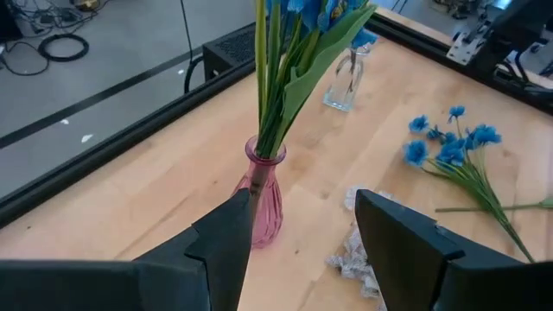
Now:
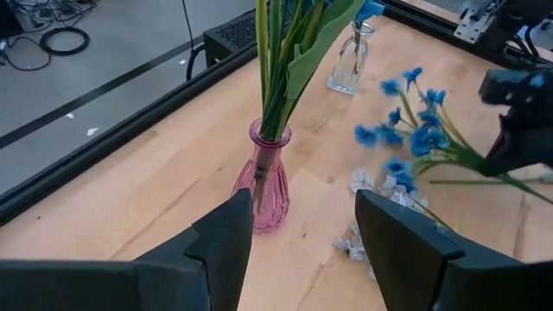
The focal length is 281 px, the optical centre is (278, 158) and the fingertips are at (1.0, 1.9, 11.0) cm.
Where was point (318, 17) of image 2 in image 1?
[314, 43]
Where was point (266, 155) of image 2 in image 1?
[261, 171]
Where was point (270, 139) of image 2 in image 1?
[266, 156]
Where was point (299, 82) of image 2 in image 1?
[295, 103]
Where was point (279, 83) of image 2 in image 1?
[275, 103]
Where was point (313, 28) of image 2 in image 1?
[309, 52]
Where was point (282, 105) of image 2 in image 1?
[278, 124]
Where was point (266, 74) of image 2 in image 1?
[263, 94]
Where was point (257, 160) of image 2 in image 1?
[252, 176]
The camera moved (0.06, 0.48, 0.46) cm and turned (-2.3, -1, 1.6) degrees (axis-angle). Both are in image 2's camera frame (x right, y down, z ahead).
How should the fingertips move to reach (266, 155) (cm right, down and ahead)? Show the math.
Match in image 1: (261, 171)
Lens distortion: small
With the camera's turn undone = (261, 171) rotated by (2.3, 1, -1.6) degrees = (266, 160)
Shift in y = 160 - 155 = 5 px, too small to triangulate
Depth by eye ≈ 23.3 cm
Right of the camera = (x - centre x) · depth / focal length = (266 - 278) · 23.3 / 281 = -1.0 cm
Down from the camera = (y - centre y) · depth / focal length = (155 - 158) · 23.3 / 281 = -0.2 cm
Offset = (right, down, depth) - fingertips = (-1.0, -0.2, 23.3) - (1.0, 1.9, 11.0) = (-2.0, -2.1, 12.3) cm
Between the fingers? no
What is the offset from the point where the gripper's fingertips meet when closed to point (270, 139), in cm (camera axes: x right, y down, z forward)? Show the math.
Match in image 1: (266, 156)
Lens distortion: small
With the camera's turn undone = (266, 156) rotated by (2.3, 1, -1.6) degrees = (271, 145)
Shift in y = 145 - 139 = 6 px, too small to triangulate
Depth by eye ≈ 22.6 cm
Right of the camera = (x - centre x) · depth / focal length = (270 - 278) · 22.6 / 281 = -0.6 cm
Down from the camera = (y - centre y) · depth / focal length = (139 - 158) · 22.6 / 281 = -1.5 cm
Offset = (right, down, depth) - fingertips = (-0.6, -1.5, 22.6) - (1.0, 1.9, 11.0) = (-1.6, -3.4, 11.6) cm
Between the fingers? no
